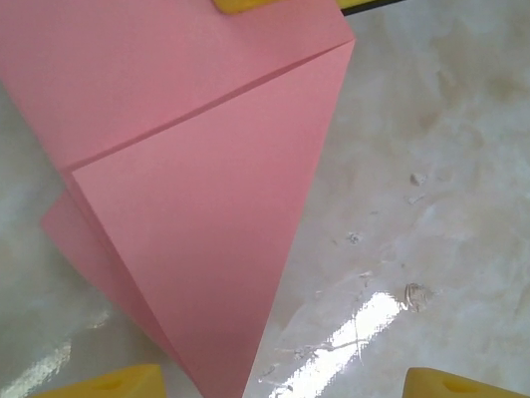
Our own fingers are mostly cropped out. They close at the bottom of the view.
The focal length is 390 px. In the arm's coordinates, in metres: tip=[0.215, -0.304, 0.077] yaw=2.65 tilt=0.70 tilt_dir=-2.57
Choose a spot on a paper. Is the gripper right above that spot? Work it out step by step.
Paper: pixel (198, 218)
Where the gripper would land: (249, 365)
Offset right in the image ≈ -0.019 m
Offset up in the image ≈ 0.041 m
Image right, in the arm's axes = (cos(yaw), sin(yaw)) = (cos(2.65), sin(2.65)) = (-0.882, 0.472)
Image up, in the arm's axes = (-sin(yaw), cos(yaw)) = (-0.472, -0.882)
Move = offset right · image right + offset up · image up = -0.019 · (-0.882, 0.472) + 0.041 · (-0.472, -0.882) = (-0.003, -0.045) m
New position = tip + move = (0.215, -0.304) + (-0.003, -0.045) = (0.212, -0.349) m
Length of the move = √((-0.003)² + (-0.045)²) = 0.045 m
Lined up (within 0.02 m)? 0.045 ≥ 0.02, so no
